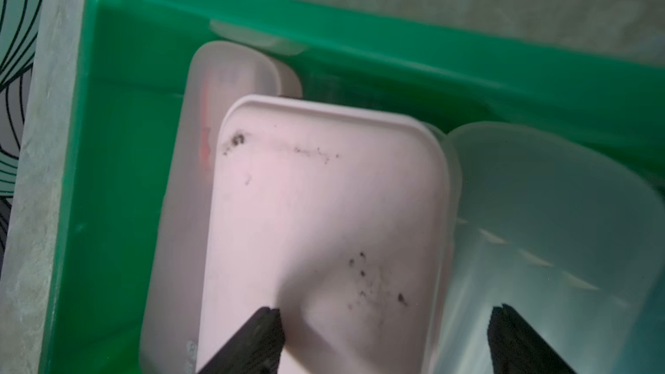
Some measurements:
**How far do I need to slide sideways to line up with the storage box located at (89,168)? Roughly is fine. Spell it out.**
fifteen centimetres to the left

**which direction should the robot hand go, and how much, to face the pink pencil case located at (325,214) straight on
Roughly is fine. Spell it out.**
two centimetres to the left, then three centimetres up

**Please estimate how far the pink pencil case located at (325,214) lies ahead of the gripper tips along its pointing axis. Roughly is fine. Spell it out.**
one centimetre

